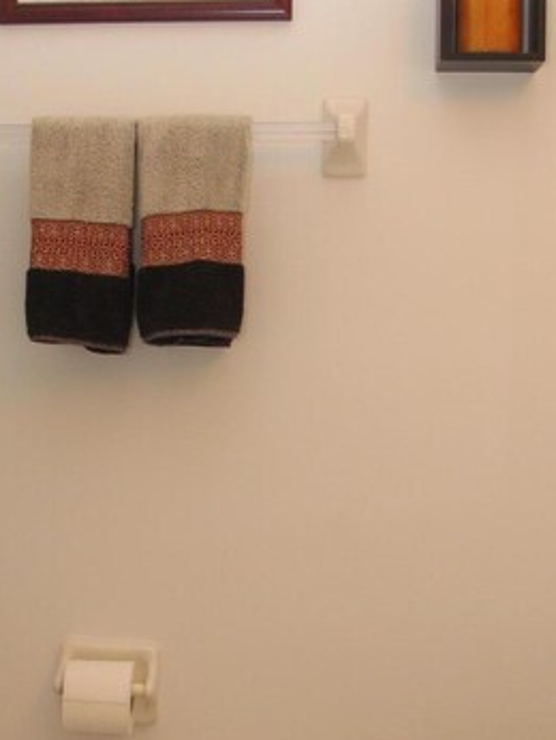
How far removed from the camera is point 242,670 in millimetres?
2355

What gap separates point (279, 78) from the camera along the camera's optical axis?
2.36 m

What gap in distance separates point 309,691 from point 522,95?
100 centimetres

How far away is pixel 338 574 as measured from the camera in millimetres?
2352

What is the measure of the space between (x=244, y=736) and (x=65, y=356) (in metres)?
0.69

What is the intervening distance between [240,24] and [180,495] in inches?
29.5

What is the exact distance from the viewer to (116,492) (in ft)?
7.75

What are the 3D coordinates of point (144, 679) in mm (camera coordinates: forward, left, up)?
(2343, 218, -505)

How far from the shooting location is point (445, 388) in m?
2.35

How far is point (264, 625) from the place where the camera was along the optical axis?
235cm

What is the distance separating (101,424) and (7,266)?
0.98 ft

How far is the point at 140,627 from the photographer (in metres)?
2.36

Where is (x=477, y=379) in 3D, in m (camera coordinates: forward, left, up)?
(2.34, -0.32, -0.02)

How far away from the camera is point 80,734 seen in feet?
7.73

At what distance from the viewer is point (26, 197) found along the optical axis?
2361 millimetres

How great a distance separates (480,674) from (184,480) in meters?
0.57

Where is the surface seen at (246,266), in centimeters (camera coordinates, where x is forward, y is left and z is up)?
(234, 5, 16)

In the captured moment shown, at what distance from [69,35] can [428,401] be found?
0.82m
